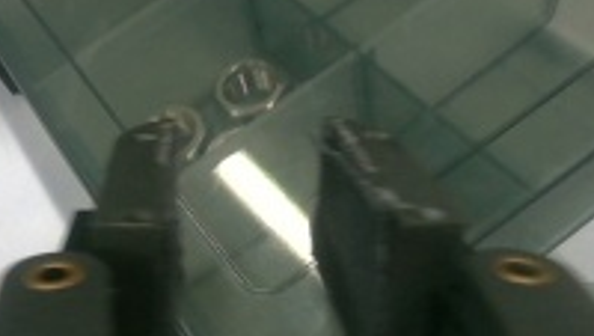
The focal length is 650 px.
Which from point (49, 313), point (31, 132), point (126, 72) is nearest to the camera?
point (49, 313)

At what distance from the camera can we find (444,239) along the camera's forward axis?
0.274 feet

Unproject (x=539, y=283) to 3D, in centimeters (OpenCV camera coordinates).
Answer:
(2.8, 1.3, 7.9)

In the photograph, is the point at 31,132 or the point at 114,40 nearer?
the point at 114,40

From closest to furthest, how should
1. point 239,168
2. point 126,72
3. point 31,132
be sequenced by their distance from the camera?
point 239,168, point 126,72, point 31,132

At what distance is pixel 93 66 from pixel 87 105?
0.011 metres

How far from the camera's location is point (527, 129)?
0.582 feet

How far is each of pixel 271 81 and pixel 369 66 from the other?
0.052 meters

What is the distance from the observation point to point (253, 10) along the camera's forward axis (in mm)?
183

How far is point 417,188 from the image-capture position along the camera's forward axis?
0.298ft

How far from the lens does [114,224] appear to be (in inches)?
2.90

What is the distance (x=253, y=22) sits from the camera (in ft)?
0.615

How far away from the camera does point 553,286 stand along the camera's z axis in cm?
7.8

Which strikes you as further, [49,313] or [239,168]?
[239,168]

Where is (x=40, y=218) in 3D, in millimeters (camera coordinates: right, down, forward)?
(-77, 15, 184)

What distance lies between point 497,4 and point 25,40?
12.5 centimetres

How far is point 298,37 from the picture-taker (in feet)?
0.561

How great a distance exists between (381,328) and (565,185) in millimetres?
54

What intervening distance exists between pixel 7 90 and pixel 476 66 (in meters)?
0.151

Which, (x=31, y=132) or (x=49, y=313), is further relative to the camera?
(x=31, y=132)

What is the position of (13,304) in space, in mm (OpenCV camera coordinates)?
(-29, 14, 63)

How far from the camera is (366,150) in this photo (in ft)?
0.338

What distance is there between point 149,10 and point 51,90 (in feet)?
0.106
